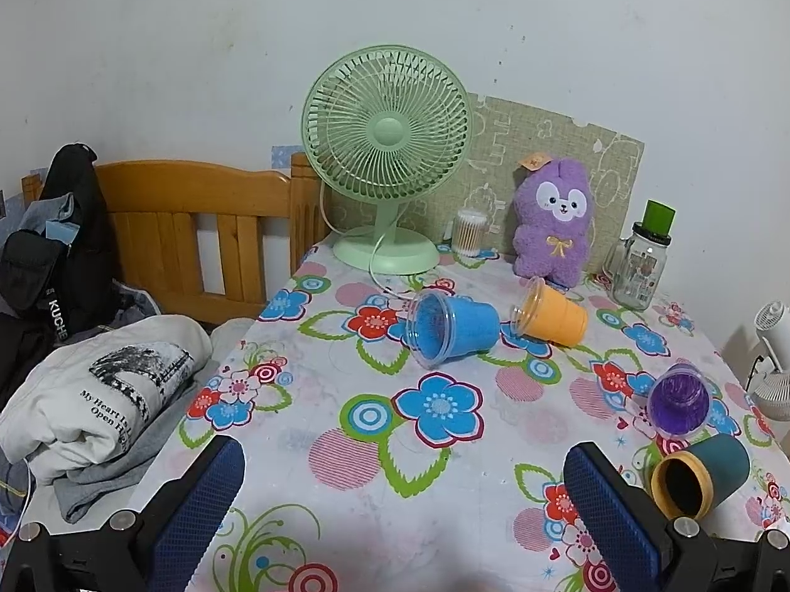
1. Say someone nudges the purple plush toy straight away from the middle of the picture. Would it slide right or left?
right
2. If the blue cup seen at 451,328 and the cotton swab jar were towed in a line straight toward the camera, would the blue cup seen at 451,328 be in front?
yes
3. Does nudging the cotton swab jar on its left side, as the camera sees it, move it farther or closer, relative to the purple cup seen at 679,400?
closer
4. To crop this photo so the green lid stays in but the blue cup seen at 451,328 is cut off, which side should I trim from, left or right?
left
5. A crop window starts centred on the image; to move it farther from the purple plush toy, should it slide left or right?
left
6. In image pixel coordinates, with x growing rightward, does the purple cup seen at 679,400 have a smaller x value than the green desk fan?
no
